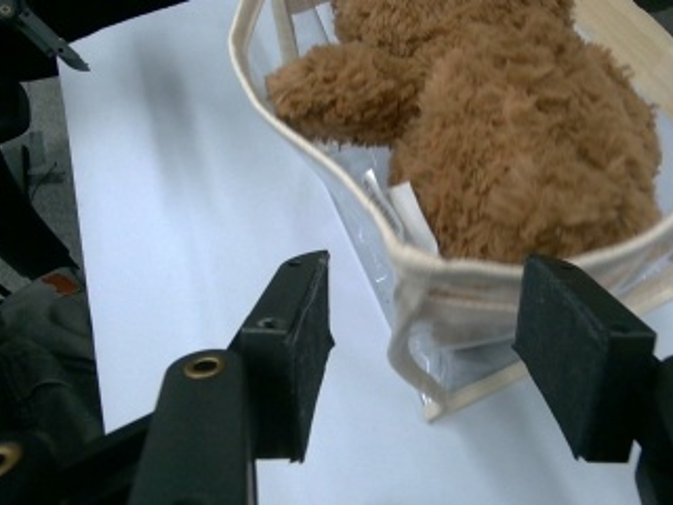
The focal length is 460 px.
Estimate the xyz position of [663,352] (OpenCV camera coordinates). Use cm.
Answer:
(21.8, 6.7, 28.4)

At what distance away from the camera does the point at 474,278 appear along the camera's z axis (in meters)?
0.128

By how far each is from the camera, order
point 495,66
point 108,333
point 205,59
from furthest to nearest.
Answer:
point 205,59, point 108,333, point 495,66

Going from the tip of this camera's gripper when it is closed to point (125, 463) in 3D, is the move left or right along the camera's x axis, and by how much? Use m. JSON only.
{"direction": "left", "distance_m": 0.049}

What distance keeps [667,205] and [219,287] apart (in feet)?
1.176

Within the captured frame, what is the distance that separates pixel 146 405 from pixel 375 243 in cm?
20.5

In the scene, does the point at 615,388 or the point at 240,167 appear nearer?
the point at 615,388

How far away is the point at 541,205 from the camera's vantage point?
0.533ft

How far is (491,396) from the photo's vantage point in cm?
29.6

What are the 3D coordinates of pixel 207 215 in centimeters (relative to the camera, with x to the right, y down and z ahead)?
(-11.0, -3.2, 40.5)

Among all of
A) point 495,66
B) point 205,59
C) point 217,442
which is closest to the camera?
point 217,442

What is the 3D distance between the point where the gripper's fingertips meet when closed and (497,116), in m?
0.102

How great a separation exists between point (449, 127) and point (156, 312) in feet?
0.911

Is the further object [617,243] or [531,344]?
[617,243]

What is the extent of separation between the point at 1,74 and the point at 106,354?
12.70 inches

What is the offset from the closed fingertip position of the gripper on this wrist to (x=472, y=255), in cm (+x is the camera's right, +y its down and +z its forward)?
(3.5, -0.5, 6.8)

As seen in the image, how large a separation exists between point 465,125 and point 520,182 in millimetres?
37

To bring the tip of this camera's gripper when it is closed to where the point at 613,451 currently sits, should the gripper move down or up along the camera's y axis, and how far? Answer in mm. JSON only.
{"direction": "down", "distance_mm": 26}

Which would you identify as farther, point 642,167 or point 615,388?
point 642,167

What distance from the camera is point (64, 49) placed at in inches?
12.59

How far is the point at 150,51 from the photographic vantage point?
513 millimetres

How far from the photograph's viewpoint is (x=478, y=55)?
0.636 ft

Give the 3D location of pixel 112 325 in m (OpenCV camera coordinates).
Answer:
(-0.173, 0.056, 0.372)

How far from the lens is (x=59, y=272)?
525 millimetres

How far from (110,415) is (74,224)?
111.8 centimetres

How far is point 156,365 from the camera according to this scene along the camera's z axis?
1.153 feet

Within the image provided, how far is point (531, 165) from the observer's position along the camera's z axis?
16.7 cm
